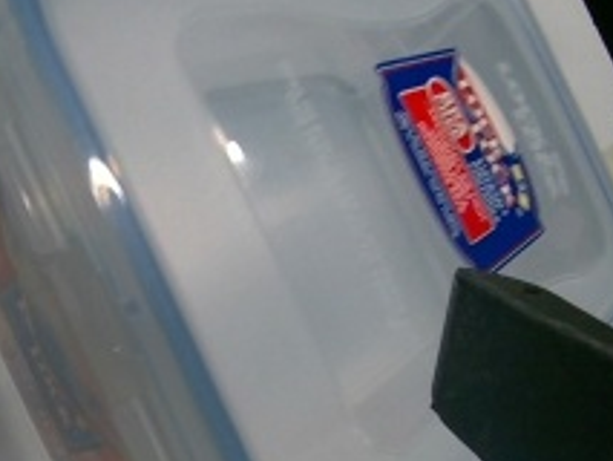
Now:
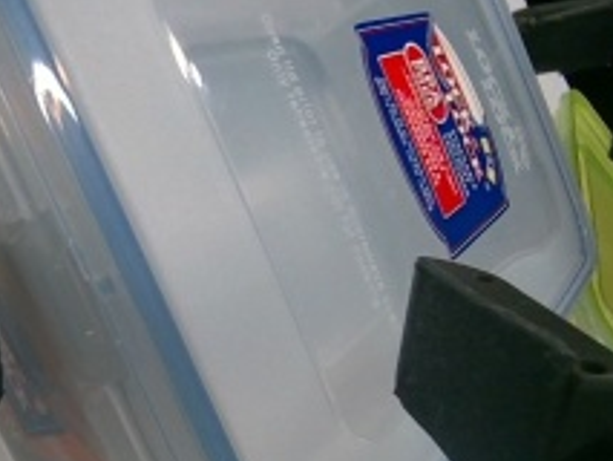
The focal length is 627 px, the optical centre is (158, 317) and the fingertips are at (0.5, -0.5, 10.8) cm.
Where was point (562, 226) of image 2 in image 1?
[609, 250]
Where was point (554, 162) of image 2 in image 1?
[599, 188]
